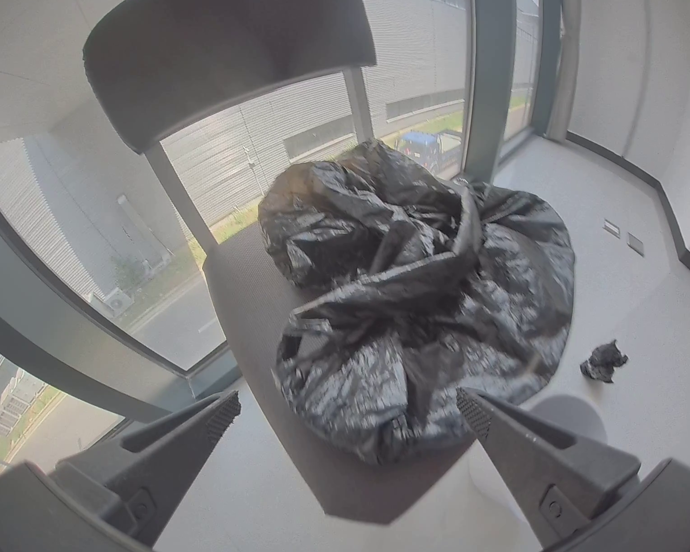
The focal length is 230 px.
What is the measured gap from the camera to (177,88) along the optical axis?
0.590 feet

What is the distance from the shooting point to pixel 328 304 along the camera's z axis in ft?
0.488

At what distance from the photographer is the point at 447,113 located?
779 millimetres

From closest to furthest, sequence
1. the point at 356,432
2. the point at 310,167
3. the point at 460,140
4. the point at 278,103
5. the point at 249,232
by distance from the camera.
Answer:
the point at 356,432
the point at 310,167
the point at 249,232
the point at 278,103
the point at 460,140

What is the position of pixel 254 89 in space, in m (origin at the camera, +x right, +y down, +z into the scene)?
(-0.112, -0.235, 0.235)

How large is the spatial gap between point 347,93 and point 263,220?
12.30 inches

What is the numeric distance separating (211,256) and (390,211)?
255 millimetres

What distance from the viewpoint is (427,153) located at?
0.830 meters

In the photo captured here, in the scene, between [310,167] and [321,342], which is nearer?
[321,342]

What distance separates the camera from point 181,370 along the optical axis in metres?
0.541

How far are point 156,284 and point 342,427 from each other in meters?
0.505

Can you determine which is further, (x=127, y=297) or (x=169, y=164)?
(x=127, y=297)

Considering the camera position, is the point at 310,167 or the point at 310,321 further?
the point at 310,167

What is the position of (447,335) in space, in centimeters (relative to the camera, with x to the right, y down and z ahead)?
(7.7, 4.4, 16.4)

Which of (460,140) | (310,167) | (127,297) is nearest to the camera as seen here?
(310,167)

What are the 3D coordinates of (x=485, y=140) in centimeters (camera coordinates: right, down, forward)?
(63.5, -61.3, 87.2)

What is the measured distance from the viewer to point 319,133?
0.412 meters

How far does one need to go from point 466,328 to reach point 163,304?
579 millimetres

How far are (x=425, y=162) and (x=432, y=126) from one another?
14.3 centimetres

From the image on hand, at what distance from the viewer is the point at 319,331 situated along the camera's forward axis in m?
0.142

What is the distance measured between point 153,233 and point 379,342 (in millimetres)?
465

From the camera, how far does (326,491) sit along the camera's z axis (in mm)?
127

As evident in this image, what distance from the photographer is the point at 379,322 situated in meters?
0.163
